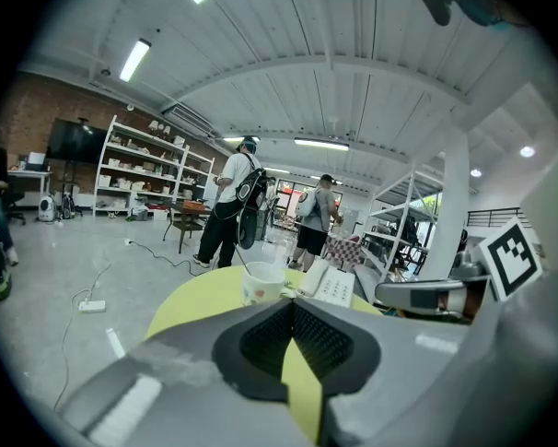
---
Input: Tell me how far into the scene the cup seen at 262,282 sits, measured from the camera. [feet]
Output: 0.8
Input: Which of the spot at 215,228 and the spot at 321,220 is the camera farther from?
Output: spot at 321,220
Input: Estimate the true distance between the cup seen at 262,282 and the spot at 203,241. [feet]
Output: 5.0
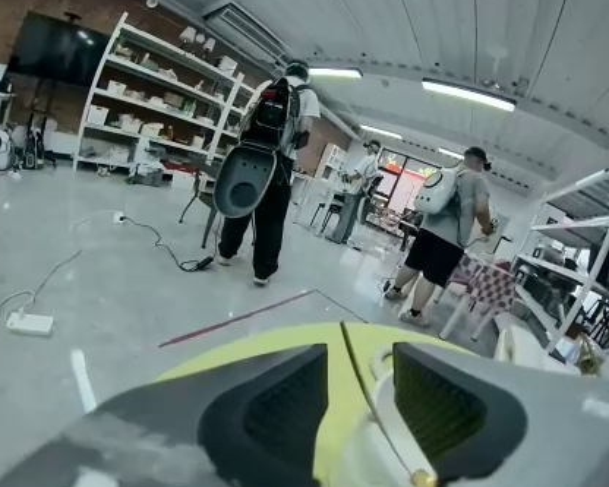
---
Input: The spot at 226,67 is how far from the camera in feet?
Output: 9.3
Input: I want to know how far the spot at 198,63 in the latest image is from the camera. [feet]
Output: 8.2
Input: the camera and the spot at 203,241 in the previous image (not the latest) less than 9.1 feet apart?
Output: Yes.
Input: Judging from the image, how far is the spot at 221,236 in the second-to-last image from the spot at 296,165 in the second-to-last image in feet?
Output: 12.5
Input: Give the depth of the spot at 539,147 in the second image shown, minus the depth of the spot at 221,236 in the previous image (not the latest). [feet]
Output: 1.5
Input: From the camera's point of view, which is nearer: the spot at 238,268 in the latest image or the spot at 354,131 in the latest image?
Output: spot at 238,268 in the latest image
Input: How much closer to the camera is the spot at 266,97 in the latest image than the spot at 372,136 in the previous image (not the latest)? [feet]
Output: 2.9
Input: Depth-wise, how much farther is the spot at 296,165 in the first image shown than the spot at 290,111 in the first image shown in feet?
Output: 7.3
